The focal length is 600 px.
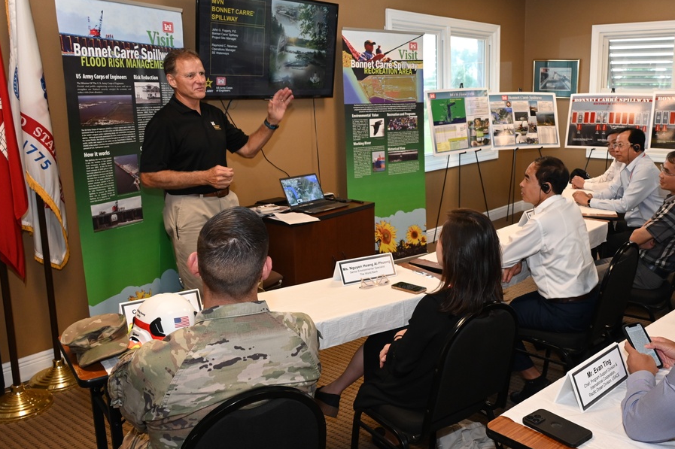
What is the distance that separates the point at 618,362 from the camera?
1.70 m

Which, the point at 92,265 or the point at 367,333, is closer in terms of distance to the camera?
the point at 367,333

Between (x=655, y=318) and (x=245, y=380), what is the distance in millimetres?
3356

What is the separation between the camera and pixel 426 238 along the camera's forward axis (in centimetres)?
563

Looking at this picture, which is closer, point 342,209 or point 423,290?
point 423,290

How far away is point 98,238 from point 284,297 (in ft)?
4.62

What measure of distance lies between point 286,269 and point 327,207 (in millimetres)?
585

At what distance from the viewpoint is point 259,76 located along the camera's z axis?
4240mm

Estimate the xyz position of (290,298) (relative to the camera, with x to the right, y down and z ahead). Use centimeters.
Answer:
(-19, 31, 247)

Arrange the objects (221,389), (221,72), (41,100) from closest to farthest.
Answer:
(221,389) → (41,100) → (221,72)

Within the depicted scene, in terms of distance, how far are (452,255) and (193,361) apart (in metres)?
1.02

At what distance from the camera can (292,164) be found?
4.84 m

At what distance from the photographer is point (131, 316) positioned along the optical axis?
2.08 metres

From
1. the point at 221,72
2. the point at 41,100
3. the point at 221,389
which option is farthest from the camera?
the point at 221,72

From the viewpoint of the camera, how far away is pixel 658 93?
600 cm

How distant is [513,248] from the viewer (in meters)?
2.72

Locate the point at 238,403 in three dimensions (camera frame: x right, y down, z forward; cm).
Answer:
(-20, 37, 124)

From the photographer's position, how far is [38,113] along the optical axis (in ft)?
9.91

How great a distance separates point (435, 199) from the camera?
253 inches

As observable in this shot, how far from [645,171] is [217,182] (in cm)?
312

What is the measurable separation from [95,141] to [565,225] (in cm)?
246

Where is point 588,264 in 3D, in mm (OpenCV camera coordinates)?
(1155, 183, 2733)

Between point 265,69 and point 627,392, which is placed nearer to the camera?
point 627,392
